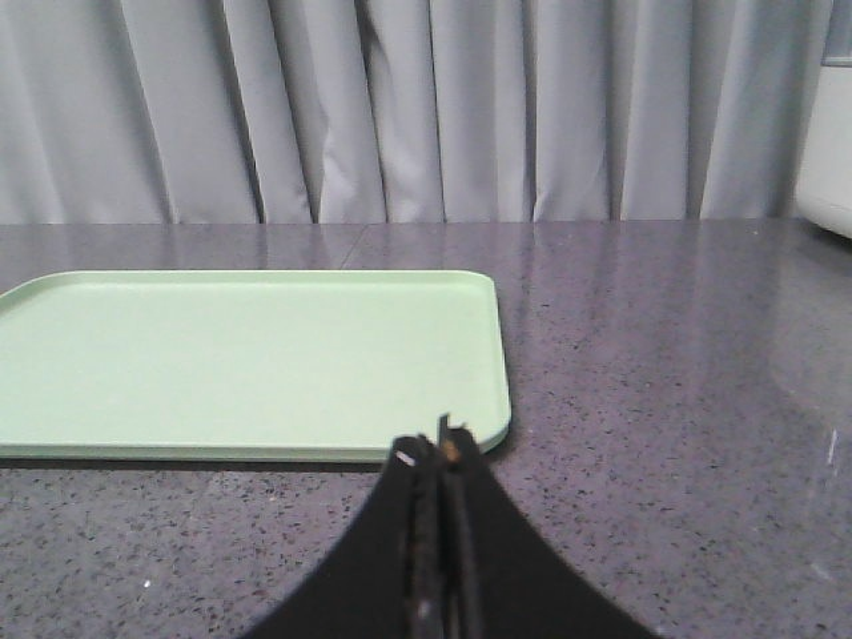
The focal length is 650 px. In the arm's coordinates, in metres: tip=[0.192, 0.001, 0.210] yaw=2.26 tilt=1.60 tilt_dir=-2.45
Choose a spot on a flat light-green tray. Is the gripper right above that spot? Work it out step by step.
Flat light-green tray: at (246, 361)
Where the gripper would land: below the picture
Offset right in the picture ≈ -0.119 m
Offset up in the picture ≈ 0.272 m
Picture right, in the arm's axes = (cos(yaw), sin(yaw)) = (cos(2.26), sin(2.26)) = (-0.636, 0.772)
Picture up, in the arm's axes = (-sin(yaw), cos(yaw)) = (-0.772, -0.636)
Move = offset right · picture right + offset up · picture up = -0.119 · (-0.636, 0.772) + 0.272 · (-0.772, -0.636) = (-0.134, -0.265) m
New position = tip + move = (0.192, 0.001) + (-0.134, -0.265) = (0.058, -0.264) m
Length of the move = √((-0.134)² + (-0.265)²) = 0.297 m
Lined up (within 0.02 m)? 0.297 ≥ 0.02, so no
